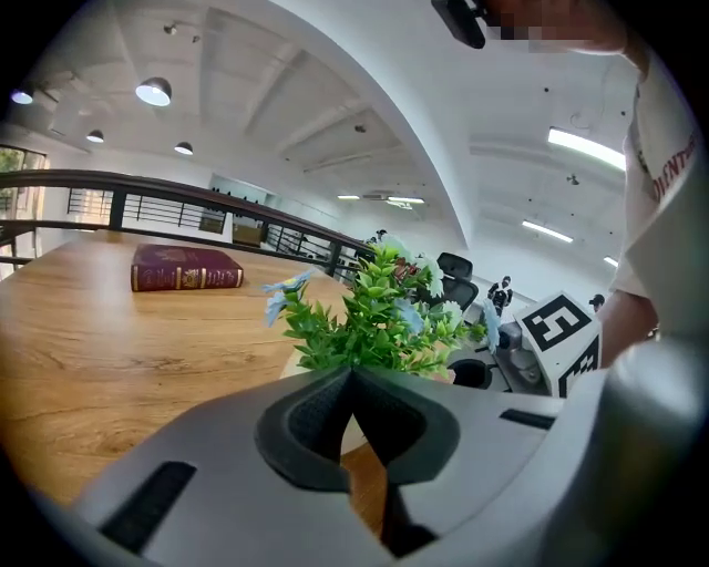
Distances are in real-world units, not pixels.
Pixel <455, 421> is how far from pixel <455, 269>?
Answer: approximately 1.392 m
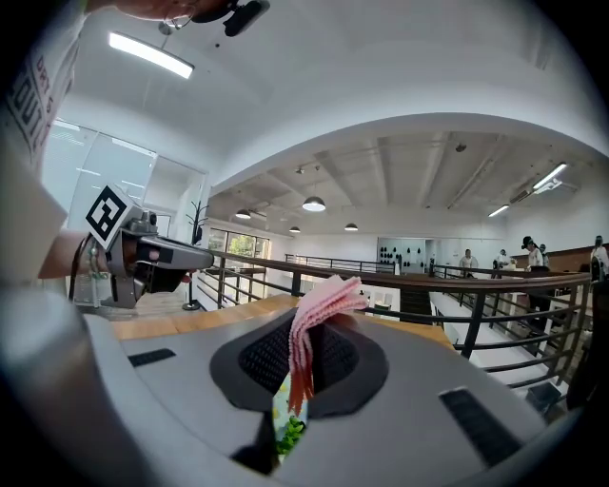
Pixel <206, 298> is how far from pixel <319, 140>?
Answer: approximately 2.825 m
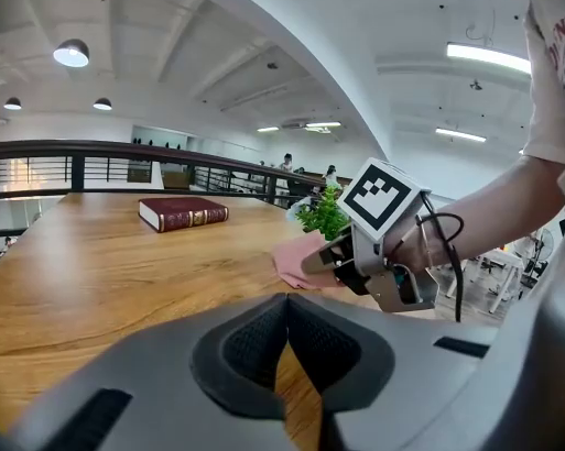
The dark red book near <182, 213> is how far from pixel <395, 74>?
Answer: approximately 4.003 m
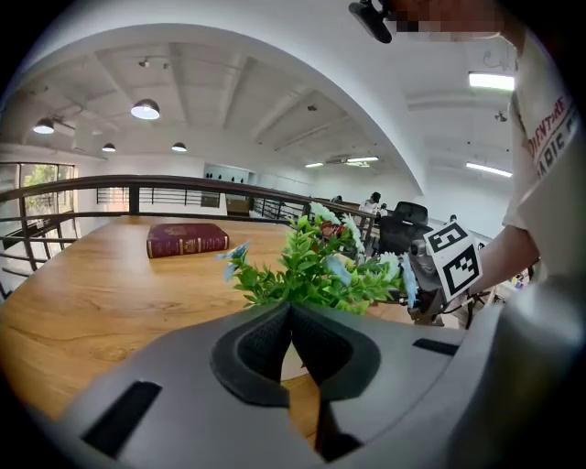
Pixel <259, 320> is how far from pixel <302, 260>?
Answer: approximately 0.064 m
